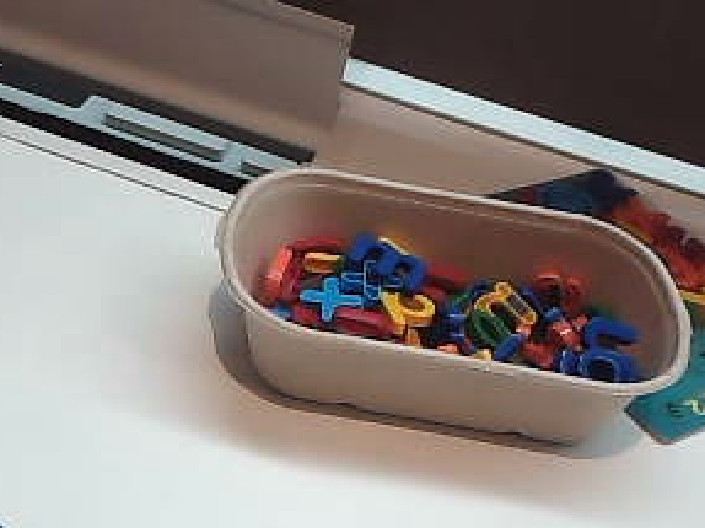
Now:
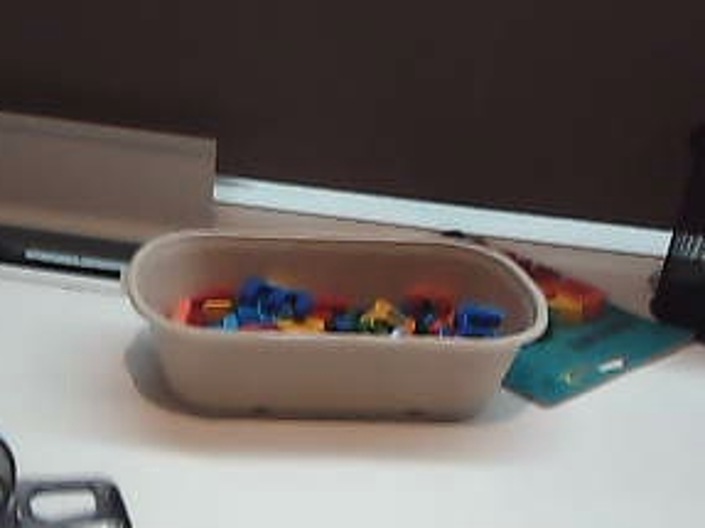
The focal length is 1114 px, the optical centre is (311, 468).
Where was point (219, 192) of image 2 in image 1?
[349, 76]
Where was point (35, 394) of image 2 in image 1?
[106, 342]
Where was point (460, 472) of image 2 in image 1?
[551, 523]
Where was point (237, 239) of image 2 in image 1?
[353, 183]
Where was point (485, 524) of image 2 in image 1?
out of view
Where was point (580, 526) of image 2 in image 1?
out of view
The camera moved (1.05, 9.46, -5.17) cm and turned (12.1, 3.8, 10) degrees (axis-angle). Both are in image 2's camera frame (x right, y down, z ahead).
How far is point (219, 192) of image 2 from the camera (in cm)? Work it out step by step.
In image 1: (349, 76)
Lens distortion: small
Without the rotation = (349, 76) rotated by (-12.1, -3.8, -10) degrees = (230, 330)
Shift in y = 330 − 192 = 138 px
Pixels from centre = 330 − 468 = -138 px
Depth = (focal length × move down − pixels from centre × move ahead) / shift = (1114 × 9.46 − (-138) × (-5.17)) / 138 = (10538.44 − 713.46) / 138 = 9824.98 / 138 = 71.2 cm
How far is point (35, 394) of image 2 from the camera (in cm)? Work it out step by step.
In image 1: (106, 342)
Lens distortion: small
Without the rotation = (106, 342) rotated by (-12.1, -3.8, -10) degrees = (30, 622)
Shift in y = 622 − 394 = 228 px
Pixels from centre = 622 − 468 = 154 px
Depth = (focal length × move down − pixels from centre × move ahead) / shift = (1114 × 9.46 − 154 × (-5.17)) / 228 = (10538.44 − (-796.18)) / 228 = 11334.62 / 228 = 49.7 cm
